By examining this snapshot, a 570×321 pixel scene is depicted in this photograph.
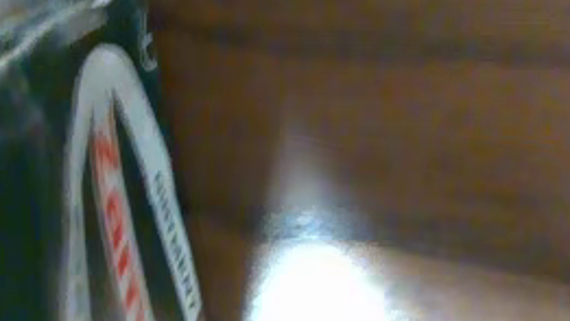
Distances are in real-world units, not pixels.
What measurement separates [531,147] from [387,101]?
0.065 ft

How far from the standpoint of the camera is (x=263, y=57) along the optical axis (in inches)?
3.57

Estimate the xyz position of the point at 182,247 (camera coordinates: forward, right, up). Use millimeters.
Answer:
(97, -14, -12)

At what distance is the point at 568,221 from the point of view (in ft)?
0.313

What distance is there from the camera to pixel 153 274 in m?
0.083

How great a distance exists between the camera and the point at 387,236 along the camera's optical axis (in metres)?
0.098

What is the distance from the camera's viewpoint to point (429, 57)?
89mm

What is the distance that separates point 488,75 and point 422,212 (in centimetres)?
2.0

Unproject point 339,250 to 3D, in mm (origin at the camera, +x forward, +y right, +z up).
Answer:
(99, 7, -12)

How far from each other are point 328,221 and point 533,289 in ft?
0.097

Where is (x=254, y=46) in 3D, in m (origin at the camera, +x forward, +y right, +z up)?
(0.090, -0.004, 0.015)

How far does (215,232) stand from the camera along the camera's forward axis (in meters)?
0.099

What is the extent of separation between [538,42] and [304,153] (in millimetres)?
33

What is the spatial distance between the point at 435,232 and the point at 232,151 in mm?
30

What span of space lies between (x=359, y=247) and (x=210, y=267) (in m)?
0.021

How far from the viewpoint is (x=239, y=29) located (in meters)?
0.090

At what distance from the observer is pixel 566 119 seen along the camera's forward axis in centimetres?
9.1

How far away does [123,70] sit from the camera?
79 millimetres
